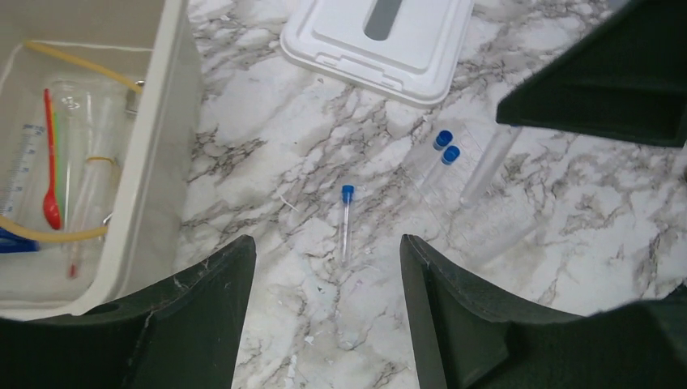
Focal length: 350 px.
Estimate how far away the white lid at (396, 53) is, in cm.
43.5
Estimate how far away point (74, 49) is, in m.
0.358
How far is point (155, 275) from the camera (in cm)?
27.3
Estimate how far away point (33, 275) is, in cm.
31.3
